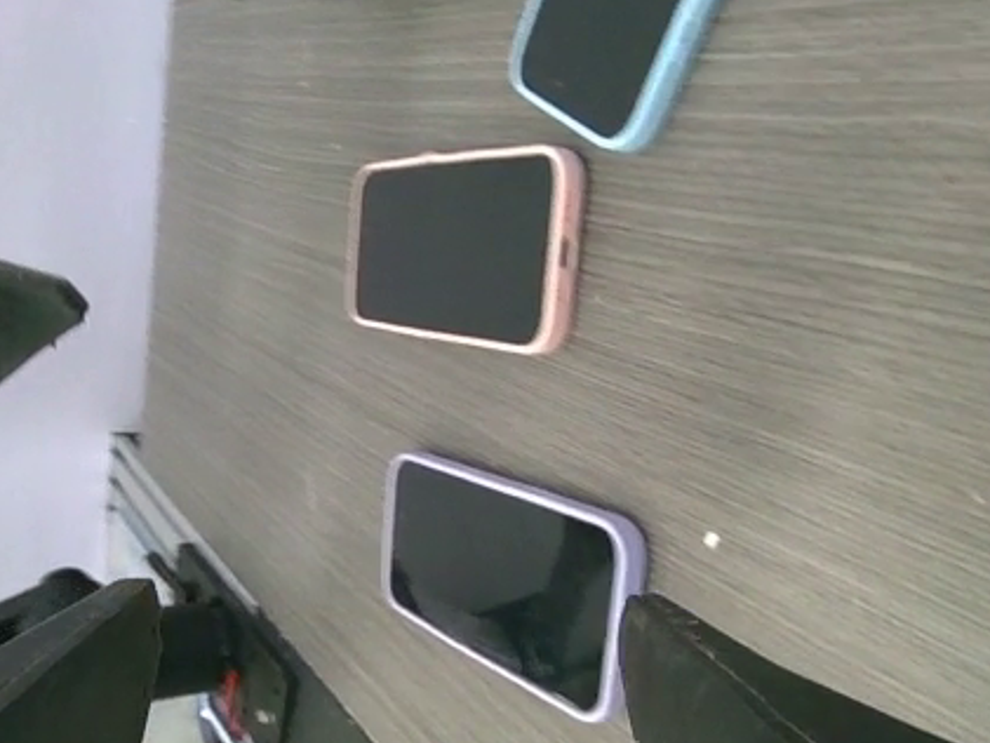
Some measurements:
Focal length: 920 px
<question>How much space is there between your fingertips and the blue-cased phone at pixel (x=624, y=15)?</question>
<answer>around 23.8 centimeters</answer>
<question>fingertips—the pink-cased phone at pixel (x=466, y=250) distance?</question>
<answer>around 25.2 centimeters</answer>
